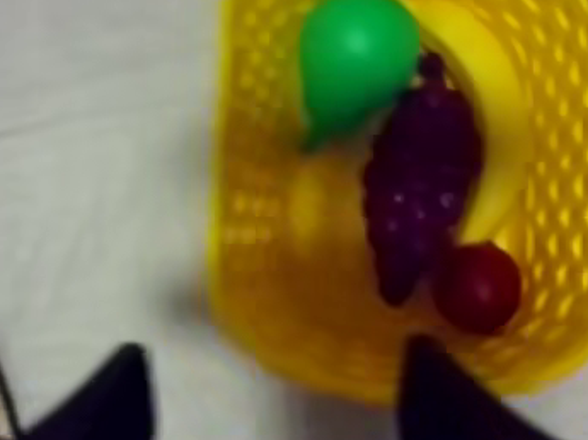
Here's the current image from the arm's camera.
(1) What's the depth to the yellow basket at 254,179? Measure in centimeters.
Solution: About 30.1 centimeters
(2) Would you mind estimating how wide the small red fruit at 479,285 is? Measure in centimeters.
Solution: About 4.5 centimeters
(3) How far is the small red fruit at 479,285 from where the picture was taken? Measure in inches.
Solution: About 12.6 inches
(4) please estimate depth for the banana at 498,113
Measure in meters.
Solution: About 0.331 meters
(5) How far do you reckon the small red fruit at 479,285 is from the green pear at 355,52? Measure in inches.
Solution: About 5.1 inches
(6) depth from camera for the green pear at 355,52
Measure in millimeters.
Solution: About 302 millimeters
